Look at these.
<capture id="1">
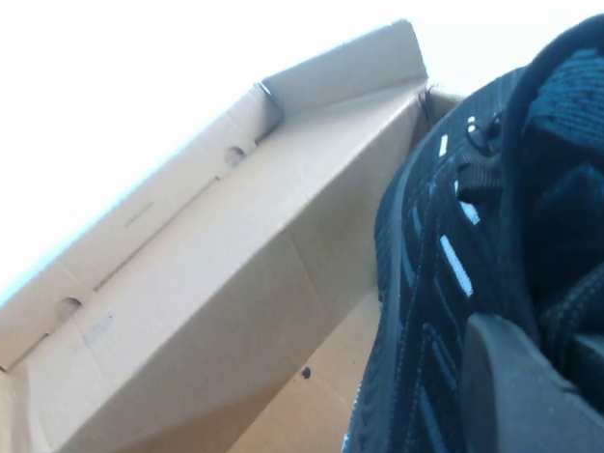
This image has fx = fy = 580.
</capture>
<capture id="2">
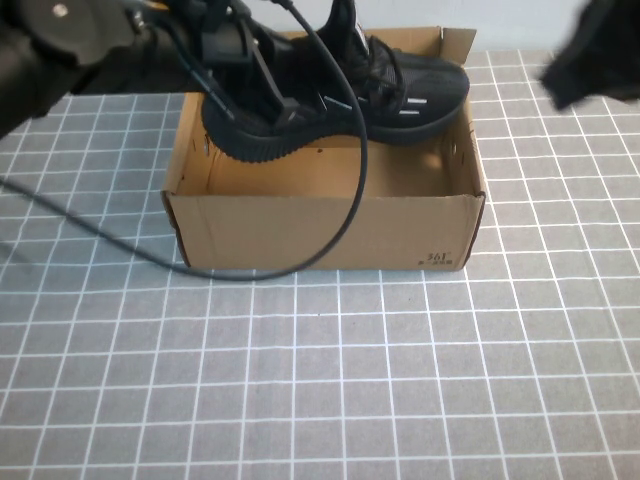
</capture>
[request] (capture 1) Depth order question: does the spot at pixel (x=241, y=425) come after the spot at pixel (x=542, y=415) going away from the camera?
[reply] Yes.
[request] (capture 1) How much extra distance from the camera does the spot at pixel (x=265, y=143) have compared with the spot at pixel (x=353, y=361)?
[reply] 12.0 centimetres.
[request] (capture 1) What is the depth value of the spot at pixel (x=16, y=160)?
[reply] 41.2 centimetres.
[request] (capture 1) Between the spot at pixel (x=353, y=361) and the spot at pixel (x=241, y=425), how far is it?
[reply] 8.2 centimetres.
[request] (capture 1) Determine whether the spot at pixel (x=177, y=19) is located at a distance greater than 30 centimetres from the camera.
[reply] Yes.
